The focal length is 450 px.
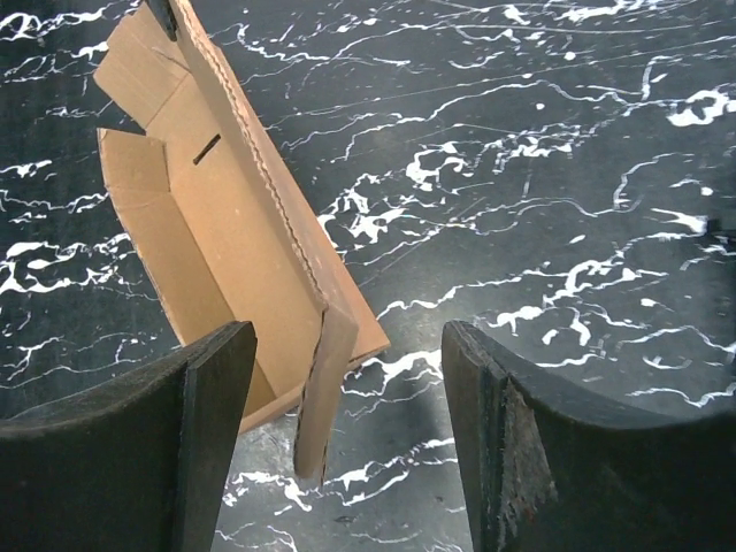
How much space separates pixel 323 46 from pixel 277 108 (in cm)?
6.3

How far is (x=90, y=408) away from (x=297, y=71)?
0.325 meters

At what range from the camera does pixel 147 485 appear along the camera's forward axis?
0.076m

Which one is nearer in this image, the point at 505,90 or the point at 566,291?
the point at 566,291

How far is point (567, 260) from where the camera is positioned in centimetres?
29.9

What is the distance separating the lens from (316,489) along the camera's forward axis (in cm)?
27.8

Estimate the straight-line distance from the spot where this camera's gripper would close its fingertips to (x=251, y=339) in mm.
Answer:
32

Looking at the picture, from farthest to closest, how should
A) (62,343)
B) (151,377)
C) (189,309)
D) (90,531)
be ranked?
(62,343) > (189,309) > (151,377) > (90,531)

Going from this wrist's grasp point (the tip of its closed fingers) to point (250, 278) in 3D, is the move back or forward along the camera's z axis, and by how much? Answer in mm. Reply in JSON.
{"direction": "forward", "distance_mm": 134}

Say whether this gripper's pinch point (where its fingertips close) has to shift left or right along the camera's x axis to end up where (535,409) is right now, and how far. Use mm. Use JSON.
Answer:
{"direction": "right", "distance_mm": 36}

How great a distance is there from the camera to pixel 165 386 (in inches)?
3.48

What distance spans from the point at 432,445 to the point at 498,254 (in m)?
0.131

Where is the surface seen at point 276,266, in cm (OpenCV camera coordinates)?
(-5.6, -0.8, 27.3)

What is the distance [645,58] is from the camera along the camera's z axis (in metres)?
0.329

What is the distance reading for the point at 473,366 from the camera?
11.0cm

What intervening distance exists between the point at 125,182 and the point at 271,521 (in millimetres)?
233

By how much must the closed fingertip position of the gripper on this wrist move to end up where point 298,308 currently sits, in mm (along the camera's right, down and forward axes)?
(-33, 0, 117)

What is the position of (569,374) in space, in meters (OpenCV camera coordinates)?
(0.126, 0.059, 0.283)

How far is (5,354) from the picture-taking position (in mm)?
310

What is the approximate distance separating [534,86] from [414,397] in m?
0.239

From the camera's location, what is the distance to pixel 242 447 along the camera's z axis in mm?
286

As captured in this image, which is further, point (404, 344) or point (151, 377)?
point (404, 344)

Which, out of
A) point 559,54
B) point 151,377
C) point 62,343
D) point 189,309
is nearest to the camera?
point 151,377

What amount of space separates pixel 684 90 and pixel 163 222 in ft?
1.238

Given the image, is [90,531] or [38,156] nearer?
[90,531]

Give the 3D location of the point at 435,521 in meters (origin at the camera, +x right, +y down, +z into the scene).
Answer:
(0.040, 0.145, 0.269)

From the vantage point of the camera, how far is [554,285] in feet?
0.972
